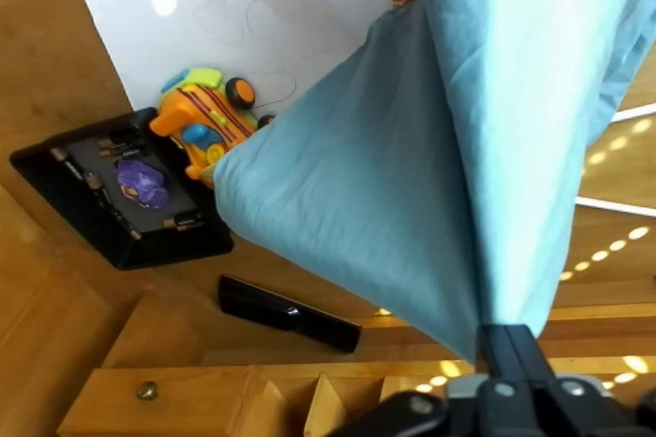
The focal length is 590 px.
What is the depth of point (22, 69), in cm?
57.2
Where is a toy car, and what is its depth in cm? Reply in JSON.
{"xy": [205, 118], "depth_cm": 52.0}
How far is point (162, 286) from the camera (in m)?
0.78
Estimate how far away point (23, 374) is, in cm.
70.3
